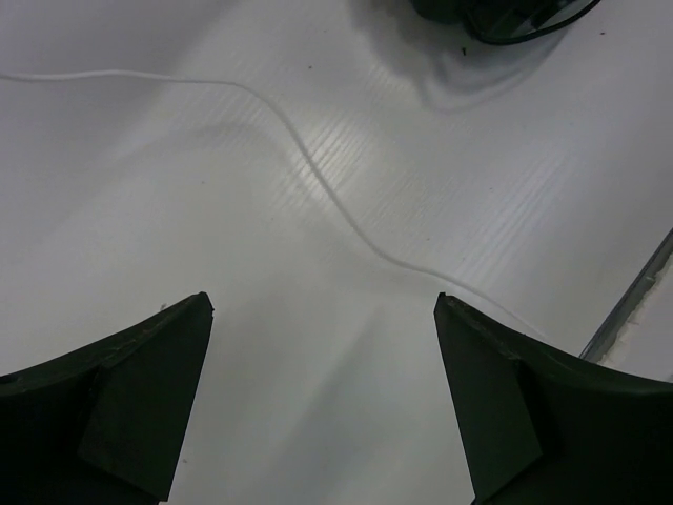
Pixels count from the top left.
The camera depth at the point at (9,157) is 23.3 cm.
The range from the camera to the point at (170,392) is 11.5 cm.
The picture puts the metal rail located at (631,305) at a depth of 27.5 cm.
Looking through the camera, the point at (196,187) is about 24.5 cm away.
